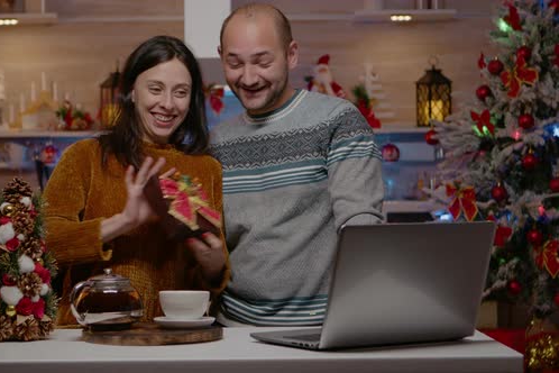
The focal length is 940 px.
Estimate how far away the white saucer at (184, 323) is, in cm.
174.6
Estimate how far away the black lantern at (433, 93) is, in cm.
515.2
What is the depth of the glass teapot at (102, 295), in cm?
173.7
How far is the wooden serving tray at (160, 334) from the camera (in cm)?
166.5
